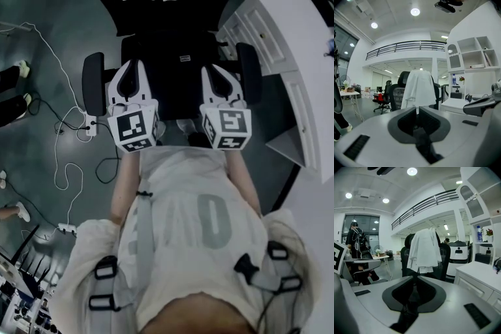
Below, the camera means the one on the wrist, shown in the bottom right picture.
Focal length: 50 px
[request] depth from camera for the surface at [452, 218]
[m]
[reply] 2.316 m.
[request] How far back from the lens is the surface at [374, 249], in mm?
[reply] 3036 mm.
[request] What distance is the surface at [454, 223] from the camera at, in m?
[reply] 2.734 m.
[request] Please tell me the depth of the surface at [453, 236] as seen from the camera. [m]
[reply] 4.103 m.
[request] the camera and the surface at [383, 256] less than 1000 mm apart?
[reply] No.
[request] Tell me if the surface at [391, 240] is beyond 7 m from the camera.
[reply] No.
